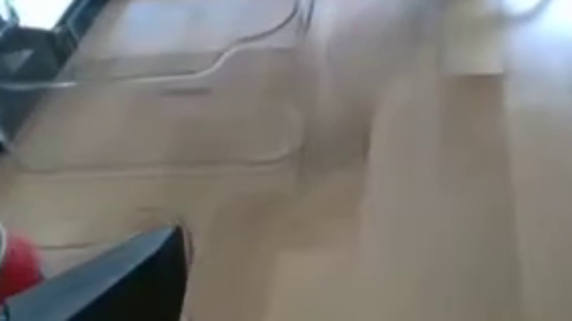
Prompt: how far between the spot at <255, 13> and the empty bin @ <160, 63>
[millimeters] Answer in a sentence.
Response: The real-world distance between the spot at <255, 13> and the empty bin @ <160, 63> is approximately 100mm.

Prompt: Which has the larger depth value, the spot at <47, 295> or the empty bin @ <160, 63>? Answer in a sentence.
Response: Of the spot at <47, 295> and the empty bin @ <160, 63>, the one sitting further away is the empty bin @ <160, 63>.

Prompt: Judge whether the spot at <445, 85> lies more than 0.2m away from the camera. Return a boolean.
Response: true

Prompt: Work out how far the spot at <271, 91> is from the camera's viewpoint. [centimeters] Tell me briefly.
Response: The spot at <271, 91> appears at a camera distance of 50.5cm.

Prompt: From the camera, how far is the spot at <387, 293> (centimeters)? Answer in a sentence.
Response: Looking through the camera, the spot at <387, 293> is about 35.6cm away.

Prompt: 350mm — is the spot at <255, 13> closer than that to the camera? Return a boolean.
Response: false

